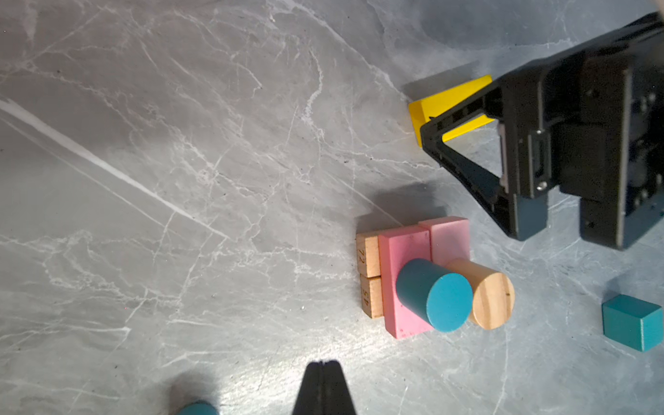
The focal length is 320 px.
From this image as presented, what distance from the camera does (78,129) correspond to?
0.16 meters

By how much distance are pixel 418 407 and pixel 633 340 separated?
0.672 ft

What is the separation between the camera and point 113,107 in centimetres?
16.6

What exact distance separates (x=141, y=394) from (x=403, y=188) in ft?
0.65

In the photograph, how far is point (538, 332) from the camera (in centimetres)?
28.7

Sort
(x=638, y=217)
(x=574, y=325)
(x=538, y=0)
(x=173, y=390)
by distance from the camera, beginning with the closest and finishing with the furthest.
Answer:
(x=638, y=217), (x=173, y=390), (x=538, y=0), (x=574, y=325)

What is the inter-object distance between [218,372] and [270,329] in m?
0.04

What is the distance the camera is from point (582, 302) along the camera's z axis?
303 mm

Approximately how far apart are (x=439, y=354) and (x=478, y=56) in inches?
8.31

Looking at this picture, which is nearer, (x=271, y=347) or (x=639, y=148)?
(x=639, y=148)

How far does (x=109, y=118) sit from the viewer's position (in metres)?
0.17

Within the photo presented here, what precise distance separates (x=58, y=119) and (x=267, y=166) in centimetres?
10.7

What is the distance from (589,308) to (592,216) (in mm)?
243

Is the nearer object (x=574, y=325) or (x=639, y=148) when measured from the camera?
(x=639, y=148)

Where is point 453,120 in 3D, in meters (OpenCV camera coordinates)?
(0.061, -0.042, 0.165)

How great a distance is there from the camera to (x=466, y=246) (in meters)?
0.21

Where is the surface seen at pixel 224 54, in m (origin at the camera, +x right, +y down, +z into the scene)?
(-0.062, -0.082, 0.181)

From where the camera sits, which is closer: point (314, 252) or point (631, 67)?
point (631, 67)

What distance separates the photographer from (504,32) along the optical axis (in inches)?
9.65

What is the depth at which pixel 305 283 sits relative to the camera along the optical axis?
0.21 meters

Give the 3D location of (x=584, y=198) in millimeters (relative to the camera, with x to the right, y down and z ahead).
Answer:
(96, -4, 125)

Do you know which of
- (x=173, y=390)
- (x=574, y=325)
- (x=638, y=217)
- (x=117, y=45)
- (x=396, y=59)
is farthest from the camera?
(x=574, y=325)

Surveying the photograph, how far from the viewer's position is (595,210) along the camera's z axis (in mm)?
123
